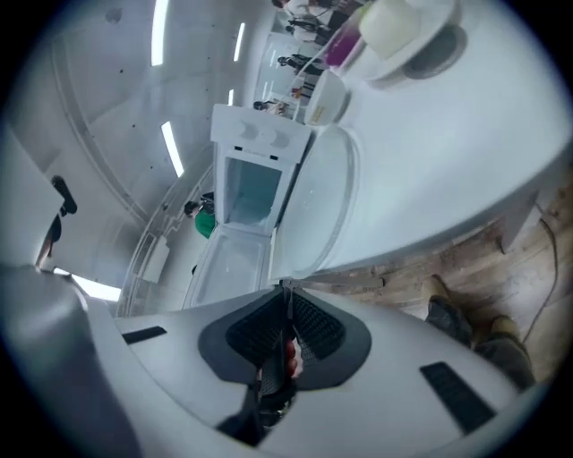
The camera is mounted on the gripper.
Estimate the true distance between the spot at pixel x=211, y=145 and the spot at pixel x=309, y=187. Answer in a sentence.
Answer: The spot at pixel x=309, y=187 lies at a distance from the spot at pixel x=211, y=145 of about 548.4 cm.
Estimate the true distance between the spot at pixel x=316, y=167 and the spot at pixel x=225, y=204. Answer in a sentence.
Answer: The spot at pixel x=225, y=204 lies at a distance from the spot at pixel x=316, y=167 of about 36.1 cm.
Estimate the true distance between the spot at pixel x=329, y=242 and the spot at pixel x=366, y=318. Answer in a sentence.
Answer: The spot at pixel x=366, y=318 lies at a distance from the spot at pixel x=329, y=242 of about 9.3 cm.
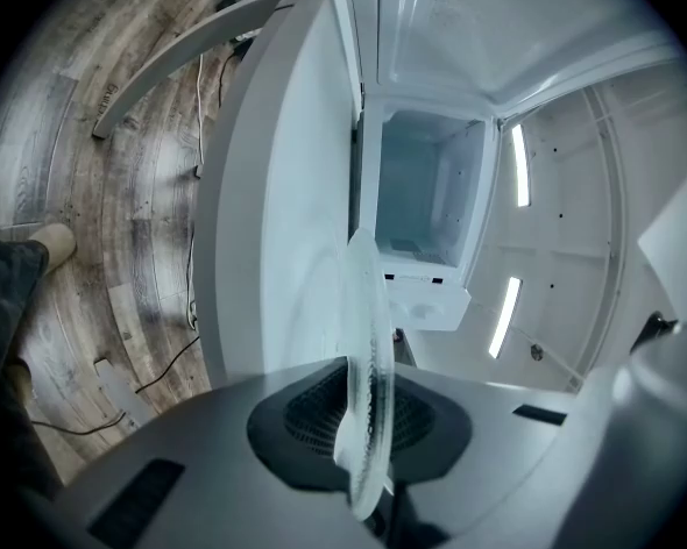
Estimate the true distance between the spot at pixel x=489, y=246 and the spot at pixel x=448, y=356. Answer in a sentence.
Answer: The spot at pixel x=448, y=356 lies at a distance from the spot at pixel x=489, y=246 of about 256.9 cm.
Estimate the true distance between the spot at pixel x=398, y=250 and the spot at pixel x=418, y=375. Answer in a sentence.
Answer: The spot at pixel x=418, y=375 lies at a distance from the spot at pixel x=398, y=250 of about 33.4 cm.
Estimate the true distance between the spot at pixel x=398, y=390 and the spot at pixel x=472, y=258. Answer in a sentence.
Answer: The spot at pixel x=472, y=258 lies at a distance from the spot at pixel x=398, y=390 of about 32.5 cm.
